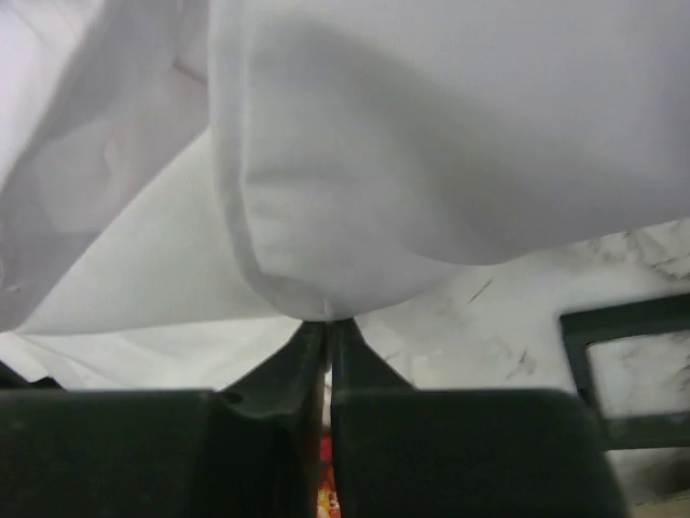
[request] Estimate depth: pixel (643, 471).
[reply] Around 19.1 centimeters
[request] depth from camera for pixel (523, 76)
[reply] Around 10.4 centimeters
[request] Please verify whether the lens is less than 9 centimeters from the garment @ (377, 162).
[reply] No
[request] What's the camera depth reading for pixel (520, 193)?
[reply] Around 12.1 centimeters
[request] How much depth separates pixel (285, 83) from pixel (188, 218)?
[reply] Around 4.2 centimeters
[request] Is the distance from the camera to pixel (298, 457) greater than the distance to pixel (243, 217)?
[reply] No
[request] Let me check the distance from the garment @ (377, 162) to pixel (298, 457).
[reply] Around 8.9 centimeters
